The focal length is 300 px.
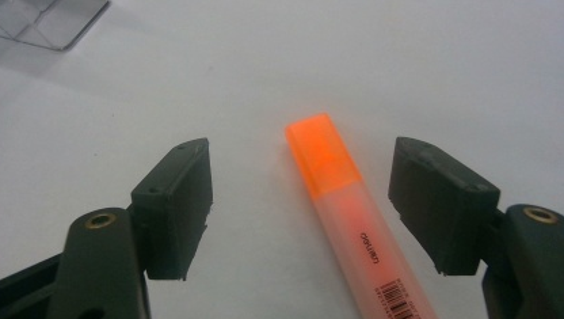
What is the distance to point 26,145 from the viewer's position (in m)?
0.16

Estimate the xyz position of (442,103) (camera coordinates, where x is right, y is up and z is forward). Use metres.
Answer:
(0.091, 0.032, 0.167)

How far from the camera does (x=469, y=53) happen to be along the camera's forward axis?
183 mm

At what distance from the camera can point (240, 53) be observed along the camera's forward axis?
0.19 m

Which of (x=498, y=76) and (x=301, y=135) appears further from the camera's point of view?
(x=498, y=76)

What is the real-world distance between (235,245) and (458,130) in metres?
0.13

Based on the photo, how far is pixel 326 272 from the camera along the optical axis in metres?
0.13

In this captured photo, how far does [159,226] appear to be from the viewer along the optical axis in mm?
69

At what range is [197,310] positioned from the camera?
123 millimetres

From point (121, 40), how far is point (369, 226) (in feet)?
0.66

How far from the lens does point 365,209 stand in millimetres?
124

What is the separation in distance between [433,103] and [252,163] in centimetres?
10.7

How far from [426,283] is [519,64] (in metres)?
0.15

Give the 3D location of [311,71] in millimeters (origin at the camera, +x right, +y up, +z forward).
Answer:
(18, 54, 181)

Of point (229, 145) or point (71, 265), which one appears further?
point (229, 145)

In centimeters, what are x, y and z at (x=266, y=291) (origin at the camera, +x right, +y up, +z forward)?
(-0.7, -5.6, 12.5)

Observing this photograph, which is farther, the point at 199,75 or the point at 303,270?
the point at 199,75

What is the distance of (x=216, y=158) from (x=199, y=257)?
0.166 feet

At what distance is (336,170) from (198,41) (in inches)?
5.28

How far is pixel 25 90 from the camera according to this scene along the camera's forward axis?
0.603 feet

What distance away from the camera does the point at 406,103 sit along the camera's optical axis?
6.60 inches

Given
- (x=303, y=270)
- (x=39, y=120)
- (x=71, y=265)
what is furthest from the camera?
(x=39, y=120)

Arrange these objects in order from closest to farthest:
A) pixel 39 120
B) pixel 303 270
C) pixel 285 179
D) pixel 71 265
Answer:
pixel 71 265 < pixel 303 270 < pixel 285 179 < pixel 39 120
